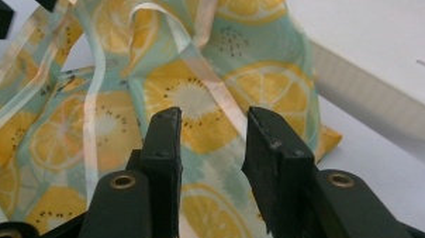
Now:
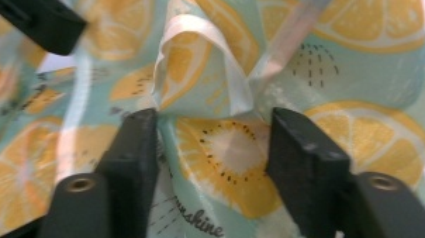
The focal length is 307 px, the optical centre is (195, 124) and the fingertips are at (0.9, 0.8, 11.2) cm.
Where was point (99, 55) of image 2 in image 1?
[110, 51]
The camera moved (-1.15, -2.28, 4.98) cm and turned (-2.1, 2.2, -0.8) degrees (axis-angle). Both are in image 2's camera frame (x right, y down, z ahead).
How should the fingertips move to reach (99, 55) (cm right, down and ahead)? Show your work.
Same point in image 1: (110, 51)
Lens distortion: small
Corrected for the turn = (110, 51) rotated by (2.1, -2.2, 0.8) degrees = (97, 37)
Disparity in y = 37 - 55 = -18 px
Pixels from centre = 37 - 124 = -87 px
Depth = (focal length * move down - pixels from centre * move ahead) / disparity = (307 * (-2.28) - (-87) * 4.98) / (-18) = (-699.96 - (-433.26)) / (-18) = -266.7 / (-18) = 14.8 cm
Right of the camera = (x - centre x) * depth / focal length = (99 - 195) * 14.8 / 307 = -4.6 cm
Down from the camera = (y - centre y) * depth / focal length = (55 - 124) * 14.8 / 307 = -3.3 cm
Offset = (right, down, depth) - fingertips = (-4.6, -3.3, 14.8) - (0.9, 0.8, 11.2) = (-5.5, -4.1, 3.6) cm
Between the fingers? no
